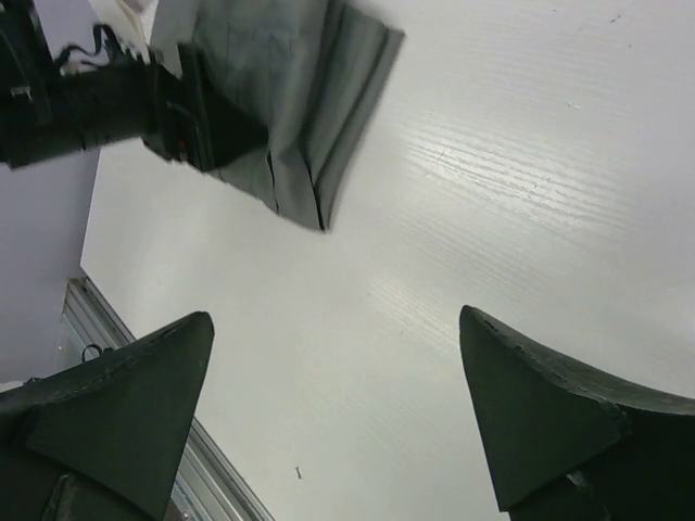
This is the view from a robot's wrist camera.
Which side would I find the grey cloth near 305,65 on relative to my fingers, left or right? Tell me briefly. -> My answer: left.
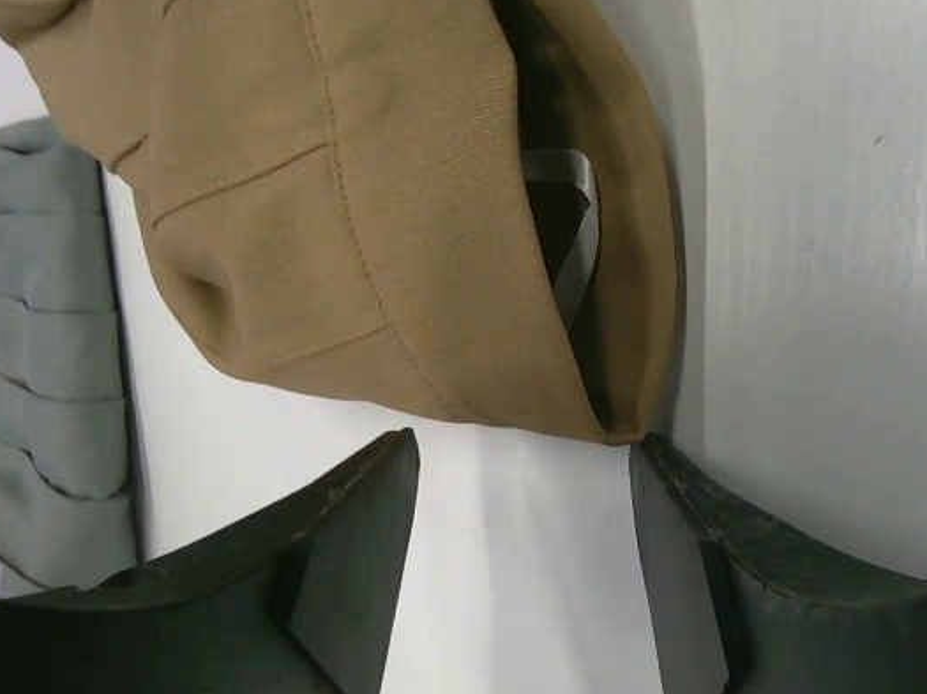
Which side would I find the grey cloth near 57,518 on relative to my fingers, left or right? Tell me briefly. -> My answer: left.
